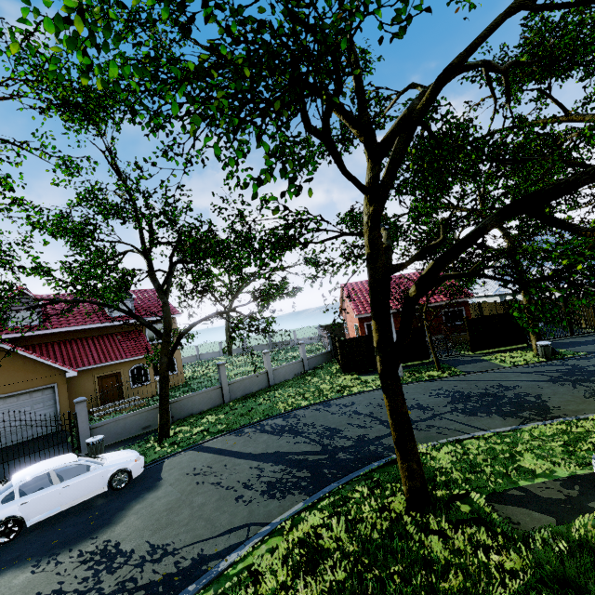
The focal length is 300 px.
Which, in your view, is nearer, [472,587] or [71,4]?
[71,4]

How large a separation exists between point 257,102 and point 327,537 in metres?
7.78

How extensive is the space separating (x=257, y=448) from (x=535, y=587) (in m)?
8.79

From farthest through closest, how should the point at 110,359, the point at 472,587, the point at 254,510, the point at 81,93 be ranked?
the point at 110,359 > the point at 81,93 > the point at 254,510 > the point at 472,587

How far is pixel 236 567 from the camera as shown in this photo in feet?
19.9

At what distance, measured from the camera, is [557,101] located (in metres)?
11.9

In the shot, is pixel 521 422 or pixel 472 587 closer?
pixel 472 587

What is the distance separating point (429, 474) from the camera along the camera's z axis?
8.10 m

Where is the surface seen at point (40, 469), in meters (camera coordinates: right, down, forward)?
(-7.89, 5.27, 9.13)

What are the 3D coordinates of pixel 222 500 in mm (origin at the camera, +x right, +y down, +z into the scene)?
(-2119, 5751, 8422)

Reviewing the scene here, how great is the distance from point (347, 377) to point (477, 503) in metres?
13.4

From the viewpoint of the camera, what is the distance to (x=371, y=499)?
723 centimetres

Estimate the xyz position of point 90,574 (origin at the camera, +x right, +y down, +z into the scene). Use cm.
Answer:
(-451, 603, 648)

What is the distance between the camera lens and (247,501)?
8.19m

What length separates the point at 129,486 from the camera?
10.1 meters

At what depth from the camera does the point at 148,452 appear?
12.5 metres

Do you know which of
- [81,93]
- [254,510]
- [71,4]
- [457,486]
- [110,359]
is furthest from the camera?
[110,359]

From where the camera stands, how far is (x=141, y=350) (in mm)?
23438

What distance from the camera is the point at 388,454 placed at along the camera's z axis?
954cm

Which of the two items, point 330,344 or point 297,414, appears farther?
point 330,344

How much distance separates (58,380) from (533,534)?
20940 millimetres

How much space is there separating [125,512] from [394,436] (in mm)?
8015

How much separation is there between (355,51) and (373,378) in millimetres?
16621
